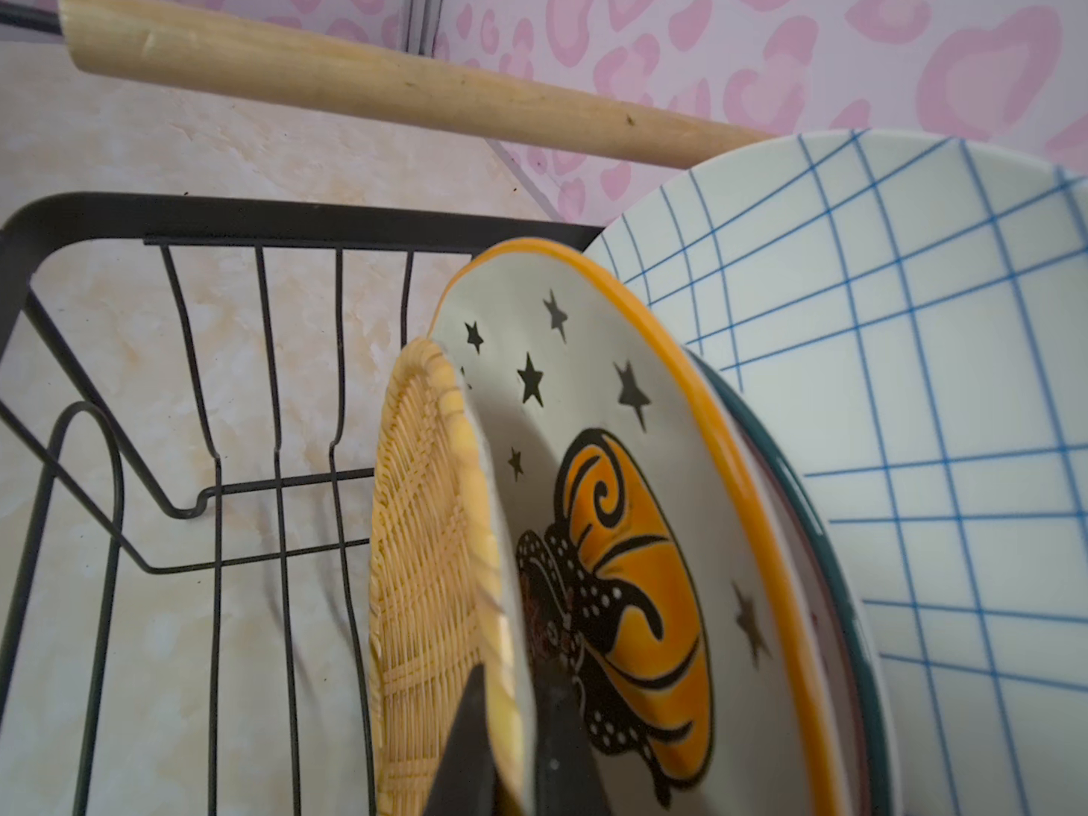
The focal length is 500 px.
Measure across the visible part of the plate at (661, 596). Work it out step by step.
Physical size ≈ 4.2 cm
Edge pixels: (492, 617), (767, 511)
Size in pixels = √((767 − 492)² + (617 − 511)²) = 295 px
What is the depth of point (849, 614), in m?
0.094
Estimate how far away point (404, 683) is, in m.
0.182
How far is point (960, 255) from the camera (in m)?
0.117
